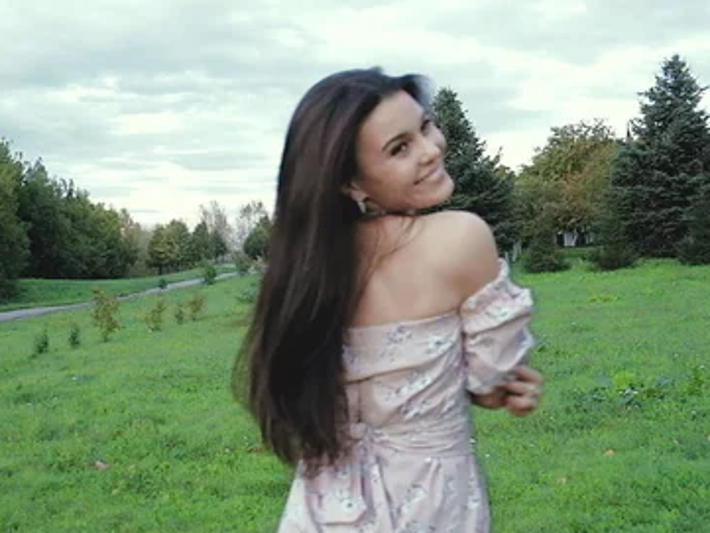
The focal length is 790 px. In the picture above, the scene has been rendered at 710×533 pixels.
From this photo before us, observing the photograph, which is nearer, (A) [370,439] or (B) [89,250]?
(A) [370,439]

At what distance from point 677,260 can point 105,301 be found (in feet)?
64.4

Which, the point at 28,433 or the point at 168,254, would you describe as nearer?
the point at 28,433

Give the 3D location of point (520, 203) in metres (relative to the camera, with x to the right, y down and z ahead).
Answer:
(7.19, -2.75, 35.86)

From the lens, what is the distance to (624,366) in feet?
30.1

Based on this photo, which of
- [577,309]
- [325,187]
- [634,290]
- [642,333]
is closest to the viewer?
[325,187]

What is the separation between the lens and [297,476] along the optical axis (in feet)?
5.48

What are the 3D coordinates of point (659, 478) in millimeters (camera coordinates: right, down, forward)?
(2000, 1405, 5420)

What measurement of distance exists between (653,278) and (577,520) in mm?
18491

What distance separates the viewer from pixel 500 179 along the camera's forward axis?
32241mm

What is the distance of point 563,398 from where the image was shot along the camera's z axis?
25.7 ft

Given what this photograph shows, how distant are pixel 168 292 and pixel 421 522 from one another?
38.1 metres

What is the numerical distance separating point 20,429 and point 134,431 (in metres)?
1.30

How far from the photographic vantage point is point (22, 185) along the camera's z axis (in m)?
53.0

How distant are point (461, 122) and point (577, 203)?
16.7 metres

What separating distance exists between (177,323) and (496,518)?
14301 mm

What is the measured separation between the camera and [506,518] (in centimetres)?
495

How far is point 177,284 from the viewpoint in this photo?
160 ft

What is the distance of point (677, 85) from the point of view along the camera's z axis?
31157 millimetres

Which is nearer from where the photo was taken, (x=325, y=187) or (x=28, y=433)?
(x=325, y=187)

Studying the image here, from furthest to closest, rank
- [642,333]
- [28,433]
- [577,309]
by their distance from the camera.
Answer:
1. [577,309]
2. [642,333]
3. [28,433]

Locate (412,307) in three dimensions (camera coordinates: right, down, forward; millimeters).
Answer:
(109, 80, 1554)

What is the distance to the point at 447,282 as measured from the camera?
1542 mm
